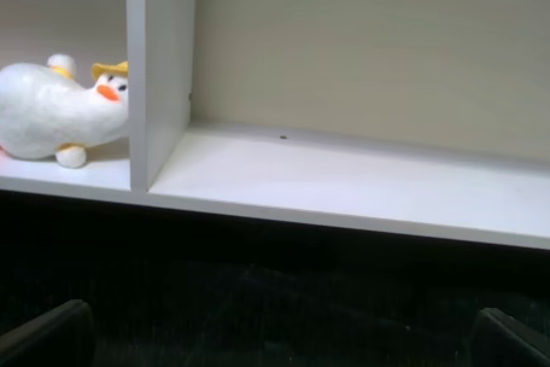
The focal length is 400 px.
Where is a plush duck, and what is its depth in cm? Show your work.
Location: (52, 118)
Opposite edges: (17, 157), (28, 64)
Apparent span = sqrt((28 - 17)**2 + (157 - 64)**2) = 94 px
Real span ~ 7.3 cm
Depth = focal length * real span / apparent span = 400 * 7.3 / 94 = 31.1 cm
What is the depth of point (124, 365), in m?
0.268
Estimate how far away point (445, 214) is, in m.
0.334
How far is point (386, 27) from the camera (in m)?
0.426
